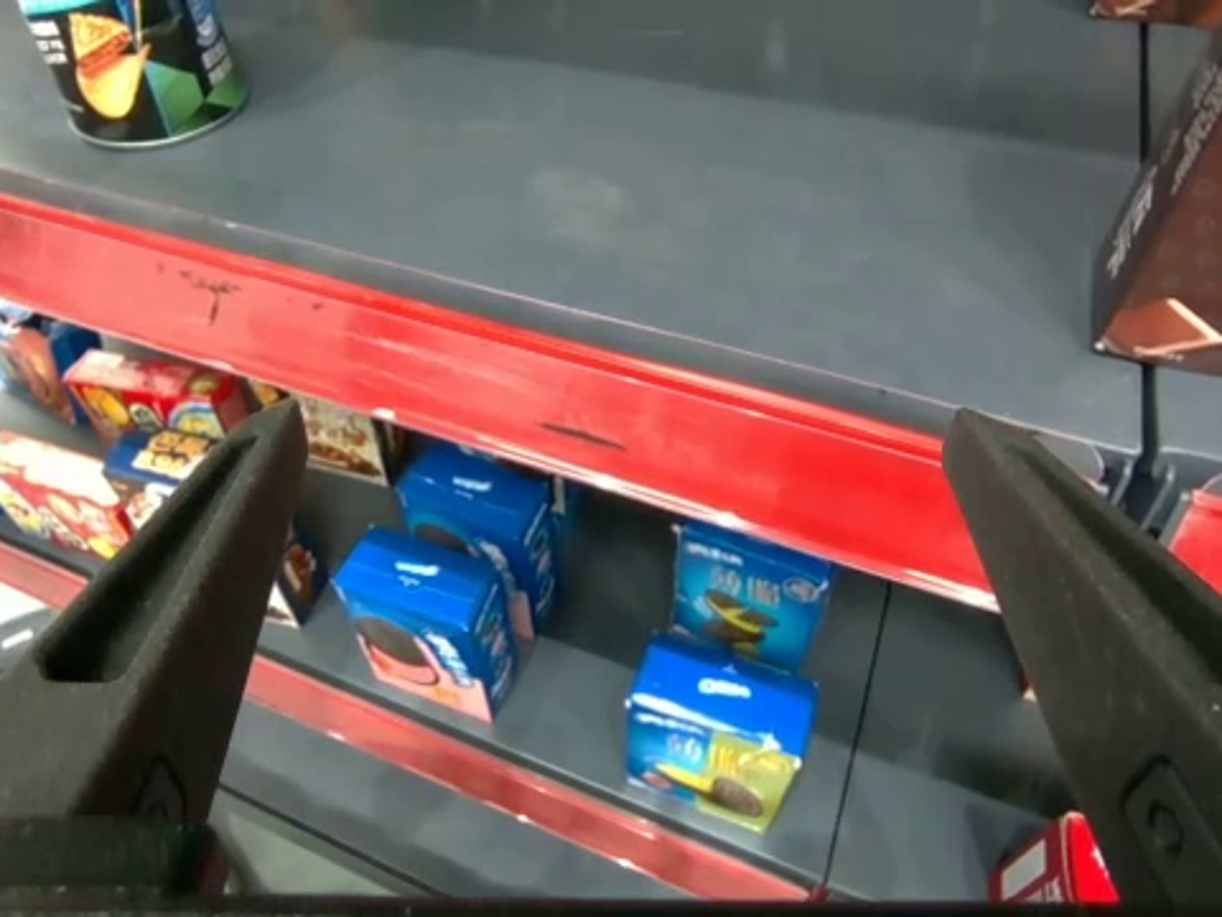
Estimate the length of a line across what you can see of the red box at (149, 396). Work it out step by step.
Actual size: about 13.7 cm
Edge pixels: (75, 396), (243, 396)
Size in the image = 243 - 75 = 168 px
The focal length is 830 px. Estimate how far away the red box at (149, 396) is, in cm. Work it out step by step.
Distance from the camera = focal length * actual size / size in the image = 830 * 13.7 / 168 = 67.7 cm
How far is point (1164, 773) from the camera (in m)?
0.077
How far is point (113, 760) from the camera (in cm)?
6.9
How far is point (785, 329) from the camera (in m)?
0.232
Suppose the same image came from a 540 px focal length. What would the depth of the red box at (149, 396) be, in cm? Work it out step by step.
Distance from the camera = focal length * actual size / size in the image = 540 * 13.7 / 168 = 44.0 cm
